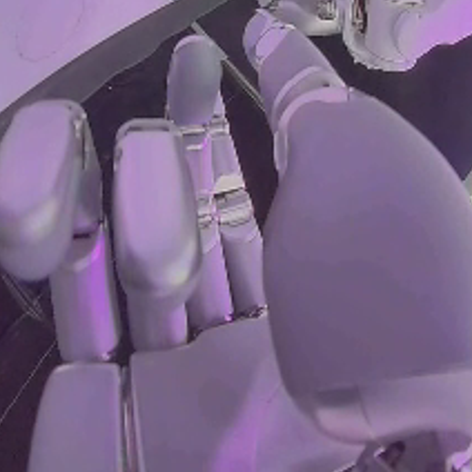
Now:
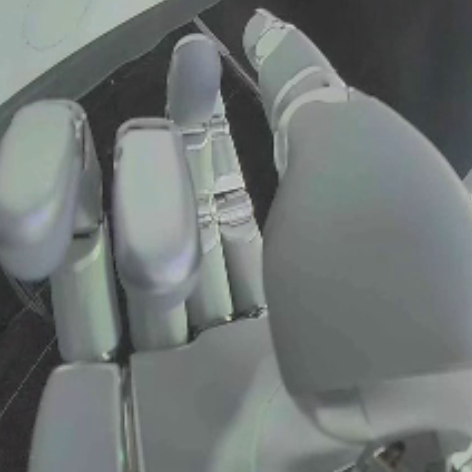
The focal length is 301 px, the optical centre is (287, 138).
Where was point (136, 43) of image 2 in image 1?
[132, 51]
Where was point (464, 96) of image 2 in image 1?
[462, 99]
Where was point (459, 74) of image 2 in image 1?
[458, 77]
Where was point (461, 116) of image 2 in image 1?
[460, 119]
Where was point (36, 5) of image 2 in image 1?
[30, 17]
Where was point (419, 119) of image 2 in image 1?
[418, 122]
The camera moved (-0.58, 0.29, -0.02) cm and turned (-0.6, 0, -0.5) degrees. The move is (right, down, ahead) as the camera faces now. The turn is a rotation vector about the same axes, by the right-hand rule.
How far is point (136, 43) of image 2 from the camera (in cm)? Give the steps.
Match in image 1: (132, 51)
Lens distortion: too large to triangulate
Estimated depth ≈ 34.4 cm
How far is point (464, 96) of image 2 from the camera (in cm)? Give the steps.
Match in image 1: (462, 99)
Lens distortion: too large to triangulate
Estimated depth ≈ 110.4 cm
